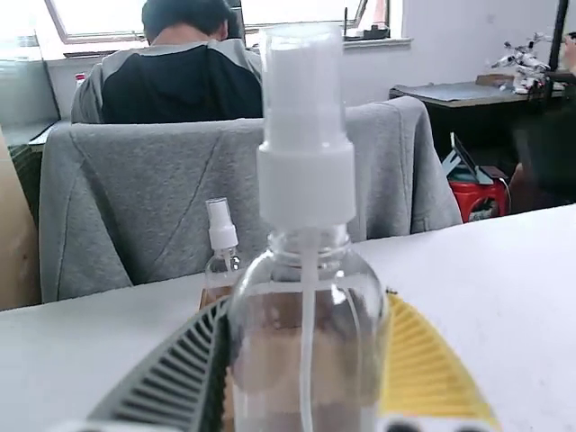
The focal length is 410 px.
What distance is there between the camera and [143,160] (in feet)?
1.45

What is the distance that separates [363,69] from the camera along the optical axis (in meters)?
2.10

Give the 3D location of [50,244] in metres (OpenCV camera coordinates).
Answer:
(-0.272, 0.032, 0.465)

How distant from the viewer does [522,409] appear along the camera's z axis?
0.31 m

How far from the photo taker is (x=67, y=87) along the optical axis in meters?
1.64

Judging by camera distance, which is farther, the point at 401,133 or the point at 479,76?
the point at 479,76

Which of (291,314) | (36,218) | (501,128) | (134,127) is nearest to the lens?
(291,314)

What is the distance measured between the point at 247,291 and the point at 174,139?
366mm

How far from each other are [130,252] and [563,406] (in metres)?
0.45

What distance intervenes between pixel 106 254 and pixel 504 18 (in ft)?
7.70

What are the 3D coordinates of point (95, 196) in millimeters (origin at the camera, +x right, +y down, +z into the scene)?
(-216, -22, 456)

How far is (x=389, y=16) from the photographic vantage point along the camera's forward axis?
209.6cm

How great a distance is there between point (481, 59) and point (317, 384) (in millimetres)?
2452

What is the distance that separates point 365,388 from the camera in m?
0.10

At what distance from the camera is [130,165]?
1.450 feet

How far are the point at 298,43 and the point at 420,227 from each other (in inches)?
20.81

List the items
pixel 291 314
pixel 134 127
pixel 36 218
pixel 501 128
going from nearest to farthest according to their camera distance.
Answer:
1. pixel 291 314
2. pixel 134 127
3. pixel 36 218
4. pixel 501 128

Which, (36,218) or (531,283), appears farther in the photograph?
(36,218)

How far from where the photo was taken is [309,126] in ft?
0.29

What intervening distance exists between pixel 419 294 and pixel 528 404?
0.15 meters

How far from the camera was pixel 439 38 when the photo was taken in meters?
2.09

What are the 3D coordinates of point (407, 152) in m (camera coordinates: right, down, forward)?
(0.154, -0.084, 0.530)

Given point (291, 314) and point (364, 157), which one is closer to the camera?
point (291, 314)
